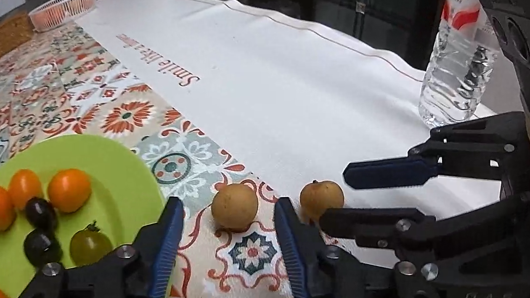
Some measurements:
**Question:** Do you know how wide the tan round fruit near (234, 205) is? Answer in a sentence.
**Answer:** A grasp on the tan round fruit near (234, 205) requires a jaw opening of about 2.7 centimeters.

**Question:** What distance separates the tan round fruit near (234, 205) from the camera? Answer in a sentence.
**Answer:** The depth of the tan round fruit near (234, 205) is 14.5 centimeters.

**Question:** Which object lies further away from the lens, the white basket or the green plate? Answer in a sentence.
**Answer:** In this photo, of the white basket and the green plate, the more distant one is the white basket.

